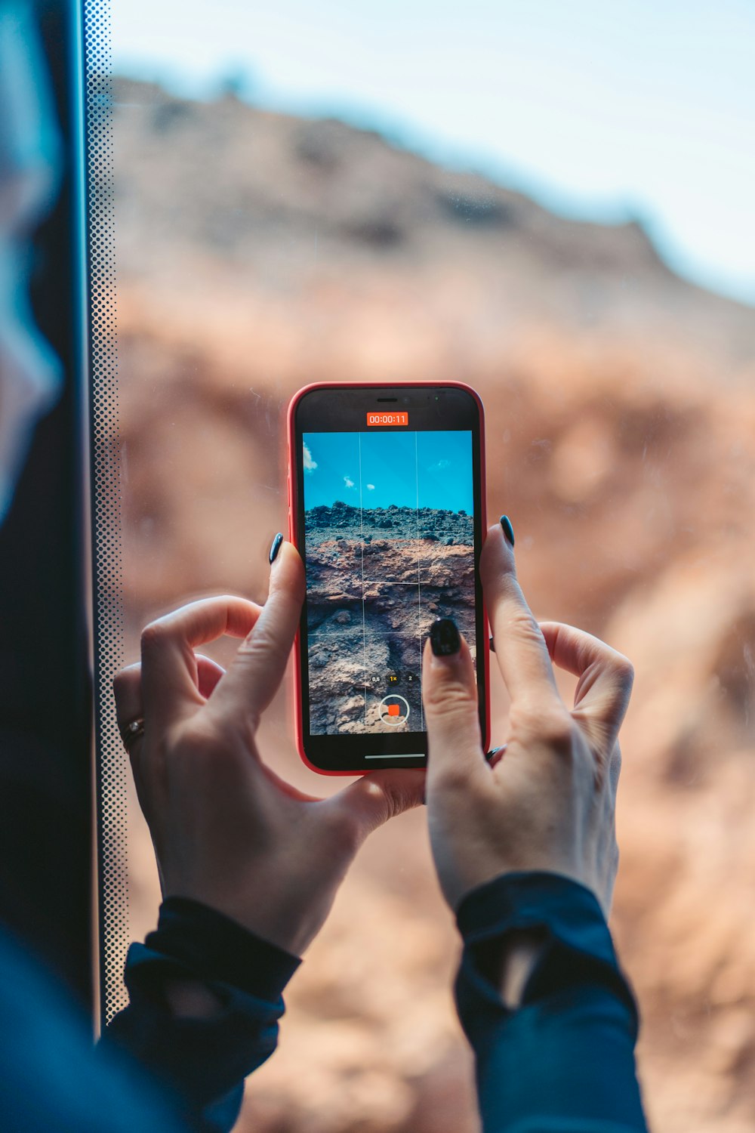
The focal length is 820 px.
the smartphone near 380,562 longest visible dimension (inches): 5.9
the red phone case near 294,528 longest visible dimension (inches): 5.9
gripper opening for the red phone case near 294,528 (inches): 2.9
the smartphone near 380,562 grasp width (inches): 2.7
